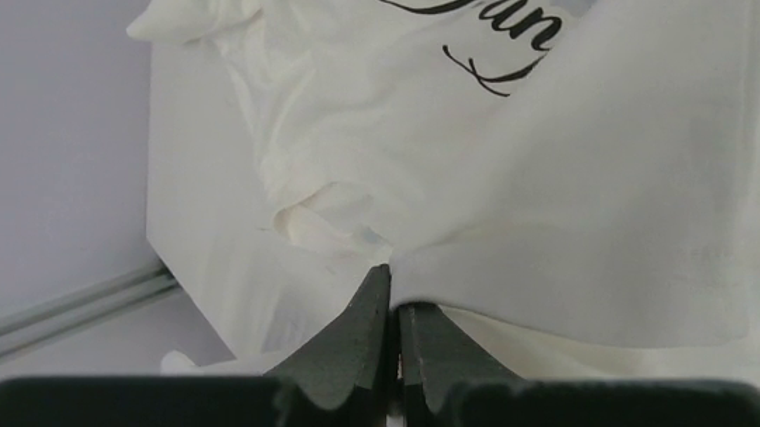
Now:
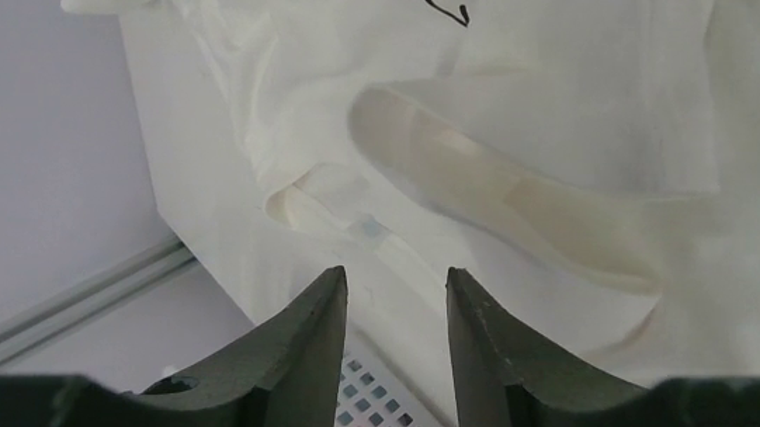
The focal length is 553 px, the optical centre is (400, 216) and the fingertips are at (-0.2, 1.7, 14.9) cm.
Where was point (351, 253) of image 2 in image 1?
[345, 264]
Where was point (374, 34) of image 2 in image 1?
[398, 75]
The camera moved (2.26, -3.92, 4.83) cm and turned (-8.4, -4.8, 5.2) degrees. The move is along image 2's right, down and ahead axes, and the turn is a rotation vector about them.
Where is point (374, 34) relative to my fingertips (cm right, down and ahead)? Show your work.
In image 1: (398, 75)
Lens distortion: small
Corrected for the turn = (398, 75) rotated by (8.4, 4.8, -5.2) degrees = (428, -17)
Shift in x = 428 - 374 = 54 px
Pixels from centre = 428 - 400 = 28 px
Depth = (focal length × move right - pixels from centre × move ahead) / shift = (553 × 2.26 - 28 × 4.83) / 54 = (1249.78 - 135.24) / 54 = 1114.54 / 54 = 20.6 cm
Right of the camera = (x - centre x) × depth / focal length = (374 - 400) × 20.6 / 553 = -1.0 cm
Down from the camera = (y - centre y) × depth / focal length = (34 - 216) × 20.6 / 553 = -6.8 cm
From the fingertips = (right, down, depth) - fingertips = (-1.0, -6.8, 20.6) - (-0.2, 1.7, 14.9) = (-0.8, -8.5, 5.7) cm
Is that point where the fingertips would close? no
